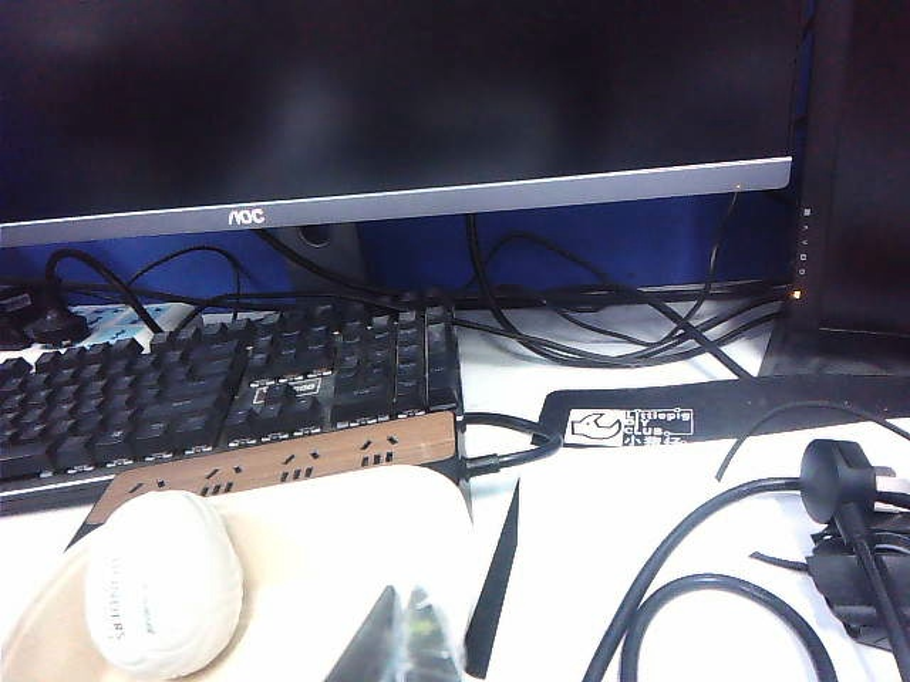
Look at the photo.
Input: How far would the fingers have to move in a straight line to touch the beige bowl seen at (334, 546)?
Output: Roughly 21.8 cm.
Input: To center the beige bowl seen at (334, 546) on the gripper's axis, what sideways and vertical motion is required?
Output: Left by 5.3 cm, then down by 15.7 cm.
